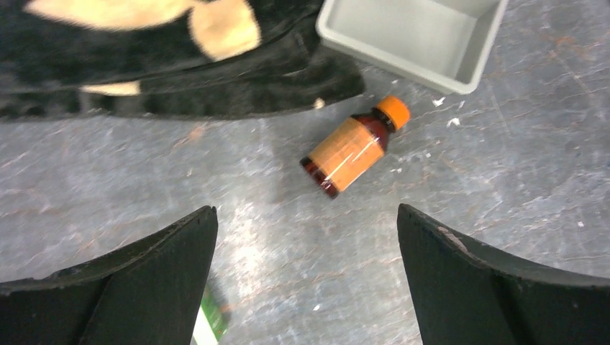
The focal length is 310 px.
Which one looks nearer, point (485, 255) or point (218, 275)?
point (485, 255)

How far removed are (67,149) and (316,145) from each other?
0.233 metres

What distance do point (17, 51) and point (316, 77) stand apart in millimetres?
210

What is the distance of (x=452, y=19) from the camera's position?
292mm

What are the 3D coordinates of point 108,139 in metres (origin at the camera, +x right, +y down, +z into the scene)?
(-0.189, -0.032, 0.289)

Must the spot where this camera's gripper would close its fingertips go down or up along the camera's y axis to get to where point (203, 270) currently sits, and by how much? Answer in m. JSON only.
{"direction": "down", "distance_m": 0.022}

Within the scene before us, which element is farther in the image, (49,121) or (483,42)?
(49,121)

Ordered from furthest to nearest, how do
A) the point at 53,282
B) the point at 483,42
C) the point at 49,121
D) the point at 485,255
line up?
the point at 49,121 → the point at 483,42 → the point at 485,255 → the point at 53,282

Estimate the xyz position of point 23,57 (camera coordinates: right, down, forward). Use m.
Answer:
(-0.186, -0.075, 0.200)

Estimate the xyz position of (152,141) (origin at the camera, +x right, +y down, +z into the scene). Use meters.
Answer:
(-0.147, -0.030, 0.290)

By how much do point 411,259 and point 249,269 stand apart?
20.1 cm

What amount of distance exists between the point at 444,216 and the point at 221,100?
235 mm

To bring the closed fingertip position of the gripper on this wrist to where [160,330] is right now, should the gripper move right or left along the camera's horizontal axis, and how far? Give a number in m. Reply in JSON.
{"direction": "left", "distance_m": 0.043}

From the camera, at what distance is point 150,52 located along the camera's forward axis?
21.8cm

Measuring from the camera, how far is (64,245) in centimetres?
28.8

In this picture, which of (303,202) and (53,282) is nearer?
(53,282)

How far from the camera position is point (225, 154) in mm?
291

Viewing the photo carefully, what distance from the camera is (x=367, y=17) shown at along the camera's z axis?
289 millimetres

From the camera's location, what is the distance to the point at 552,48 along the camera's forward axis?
29.8cm

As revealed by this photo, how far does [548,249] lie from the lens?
0.299m

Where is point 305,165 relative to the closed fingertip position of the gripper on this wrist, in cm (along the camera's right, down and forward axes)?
(-0.2, -2.5, 10.7)

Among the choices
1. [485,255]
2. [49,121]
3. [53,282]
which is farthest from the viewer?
[49,121]

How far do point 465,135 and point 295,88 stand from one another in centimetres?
16.8

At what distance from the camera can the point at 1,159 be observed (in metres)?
0.287

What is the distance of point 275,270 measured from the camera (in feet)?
0.962

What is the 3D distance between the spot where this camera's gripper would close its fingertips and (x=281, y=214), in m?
0.147

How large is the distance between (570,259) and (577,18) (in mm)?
234
